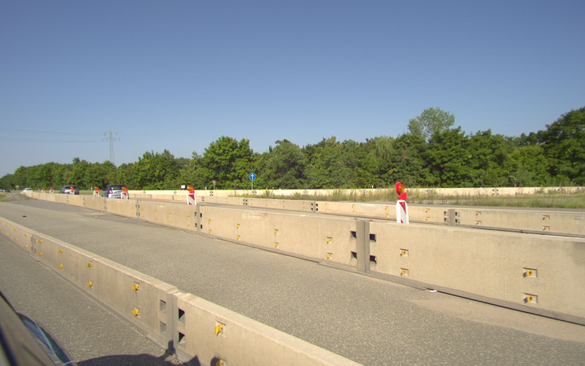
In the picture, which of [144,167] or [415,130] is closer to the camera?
[415,130]

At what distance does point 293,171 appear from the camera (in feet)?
141

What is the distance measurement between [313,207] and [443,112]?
4114cm

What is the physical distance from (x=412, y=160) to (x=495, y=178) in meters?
10.5

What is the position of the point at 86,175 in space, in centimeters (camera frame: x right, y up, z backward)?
(-5163, 187, -7607)

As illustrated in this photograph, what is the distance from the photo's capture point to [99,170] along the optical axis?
2962 inches

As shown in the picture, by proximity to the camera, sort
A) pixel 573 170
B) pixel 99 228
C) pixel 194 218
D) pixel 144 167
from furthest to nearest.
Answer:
pixel 144 167 → pixel 573 170 → pixel 99 228 → pixel 194 218

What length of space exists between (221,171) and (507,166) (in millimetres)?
40697

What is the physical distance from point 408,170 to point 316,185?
468 inches

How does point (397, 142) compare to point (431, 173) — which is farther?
point (397, 142)

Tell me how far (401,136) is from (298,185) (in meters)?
15.9

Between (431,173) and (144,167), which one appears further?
(144,167)

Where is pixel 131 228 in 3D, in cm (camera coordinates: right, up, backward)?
(-595, -162, -1123)

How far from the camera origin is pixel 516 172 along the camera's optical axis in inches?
1567

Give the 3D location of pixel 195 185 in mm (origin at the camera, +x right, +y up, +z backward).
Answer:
(-16445, -349, -51659)

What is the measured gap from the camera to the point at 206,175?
49.6 meters

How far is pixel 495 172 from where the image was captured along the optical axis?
39.0 metres

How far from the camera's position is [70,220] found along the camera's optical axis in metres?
14.4

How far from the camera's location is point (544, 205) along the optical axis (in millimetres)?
15041

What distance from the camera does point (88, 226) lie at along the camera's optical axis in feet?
39.5

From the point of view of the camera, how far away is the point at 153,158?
200ft

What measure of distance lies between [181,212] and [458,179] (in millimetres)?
37677

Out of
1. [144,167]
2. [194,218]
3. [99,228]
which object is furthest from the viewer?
[144,167]
